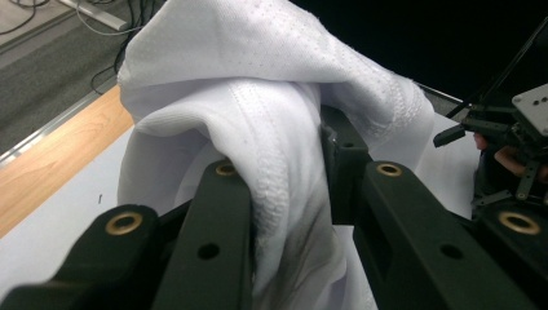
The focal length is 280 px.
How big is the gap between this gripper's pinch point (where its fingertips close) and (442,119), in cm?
50.1

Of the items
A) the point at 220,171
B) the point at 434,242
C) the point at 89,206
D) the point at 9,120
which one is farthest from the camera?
the point at 9,120

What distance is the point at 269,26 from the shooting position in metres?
0.091

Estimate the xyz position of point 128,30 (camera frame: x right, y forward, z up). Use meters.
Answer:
(-0.803, 1.537, 0.690)

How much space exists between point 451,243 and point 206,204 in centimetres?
5.4

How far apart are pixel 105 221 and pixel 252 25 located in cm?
7.1

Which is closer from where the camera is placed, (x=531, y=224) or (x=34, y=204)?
(x=531, y=224)

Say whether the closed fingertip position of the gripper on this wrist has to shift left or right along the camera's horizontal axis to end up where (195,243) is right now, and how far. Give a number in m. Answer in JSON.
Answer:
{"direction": "left", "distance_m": 0.021}

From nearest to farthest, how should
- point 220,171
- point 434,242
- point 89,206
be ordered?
point 434,242
point 220,171
point 89,206

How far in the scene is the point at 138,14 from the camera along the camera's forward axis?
159.9cm

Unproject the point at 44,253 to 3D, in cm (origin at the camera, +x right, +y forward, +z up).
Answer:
(-25.7, 31.2, -11.1)

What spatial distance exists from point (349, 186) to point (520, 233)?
0.042 m

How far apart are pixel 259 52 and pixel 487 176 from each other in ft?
1.342

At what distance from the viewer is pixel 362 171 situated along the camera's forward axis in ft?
0.292

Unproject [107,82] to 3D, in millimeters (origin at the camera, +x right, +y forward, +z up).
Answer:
(-803, 1347, 354)

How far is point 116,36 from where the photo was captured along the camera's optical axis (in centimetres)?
154.3

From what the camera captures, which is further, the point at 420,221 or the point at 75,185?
the point at 75,185

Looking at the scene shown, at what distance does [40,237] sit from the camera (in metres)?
0.322

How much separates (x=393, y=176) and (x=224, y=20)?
0.071 meters

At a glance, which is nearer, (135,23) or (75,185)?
(75,185)

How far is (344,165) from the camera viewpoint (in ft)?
0.290

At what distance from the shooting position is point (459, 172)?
44.8 cm

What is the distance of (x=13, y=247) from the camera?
12.28 inches

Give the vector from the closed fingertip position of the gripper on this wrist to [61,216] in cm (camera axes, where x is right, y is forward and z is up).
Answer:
(-26.2, 22.9, -7.9)

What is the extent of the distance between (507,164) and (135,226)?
1.377 feet

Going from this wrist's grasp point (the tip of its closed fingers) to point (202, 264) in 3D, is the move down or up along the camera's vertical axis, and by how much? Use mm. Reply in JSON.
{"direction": "down", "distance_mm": 25}

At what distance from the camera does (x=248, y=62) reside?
0.309ft
